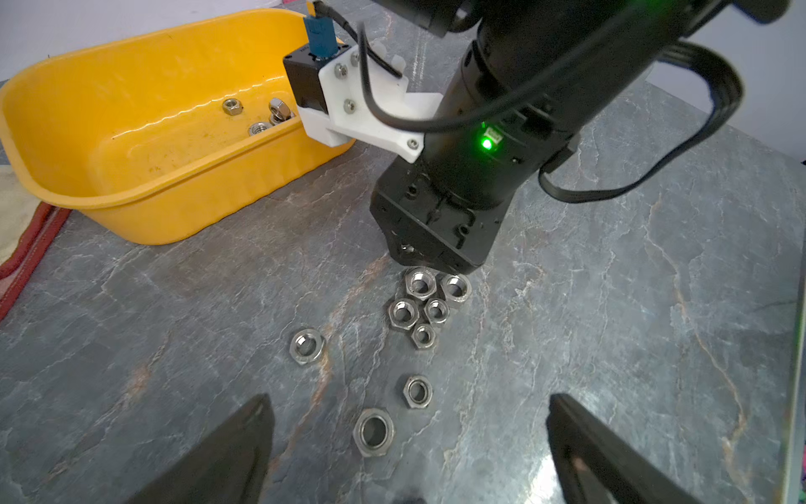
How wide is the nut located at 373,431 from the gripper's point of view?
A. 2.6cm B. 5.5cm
A.
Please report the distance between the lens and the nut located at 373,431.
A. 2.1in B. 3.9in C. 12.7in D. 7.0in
D.
